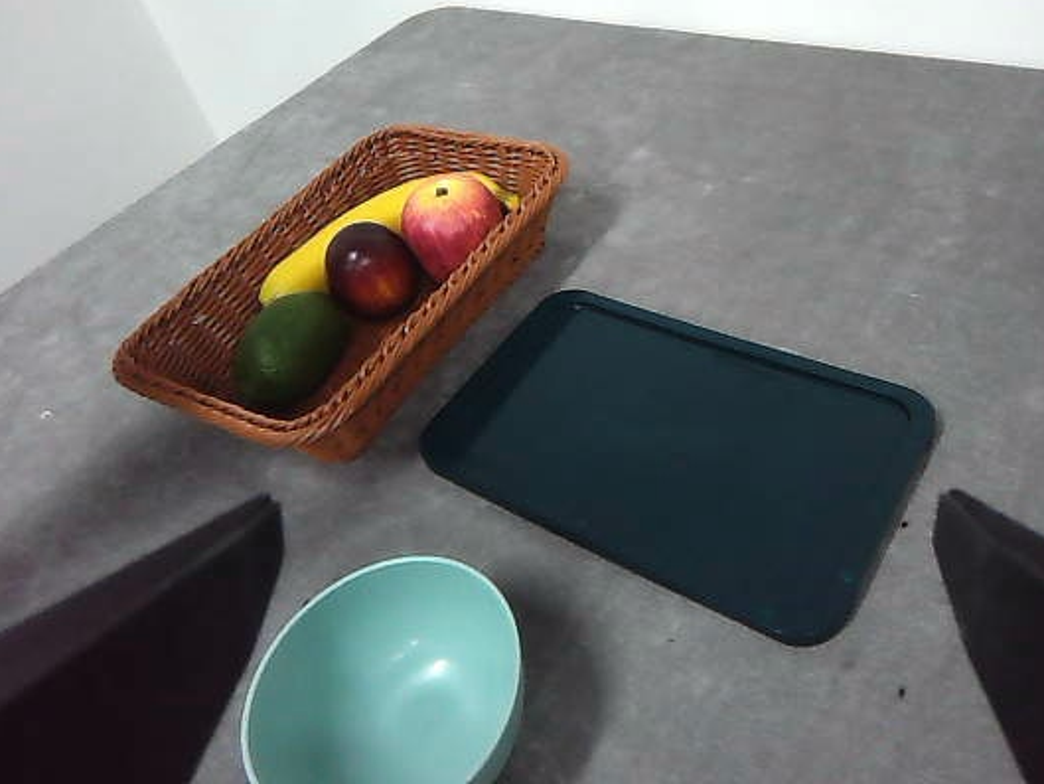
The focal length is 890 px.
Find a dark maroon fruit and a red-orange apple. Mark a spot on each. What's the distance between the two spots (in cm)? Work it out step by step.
Dark maroon fruit: at (372, 269), depth: about 58.4 cm
Red-orange apple: at (456, 222), depth: about 58.9 cm
Gap across the image: about 6.3 cm
Depth gap = 58.9 - 58.4 = 0.5 cm
Total distance = sqrt(gap across the image^2 + depth gap^2) = sqrt(6.3^2 + 0.5^2) = 6.3 cm
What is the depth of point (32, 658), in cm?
8.0
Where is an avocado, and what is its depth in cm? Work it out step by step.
Pixel: (291, 346)
Opposite edges: (247, 324), (326, 376)
Apparent size = sqrt((326 - 247)^2 + (376 - 324)^2) = 95 px
Actual size: about 5.9 cm
Depth = focal length * actual size / apparent size = 890 * 5.9 / 95 = 55.3 cm
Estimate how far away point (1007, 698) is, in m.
0.104
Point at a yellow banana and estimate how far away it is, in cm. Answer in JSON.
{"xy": [318, 243], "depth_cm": 62.7}
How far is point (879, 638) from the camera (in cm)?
40.3
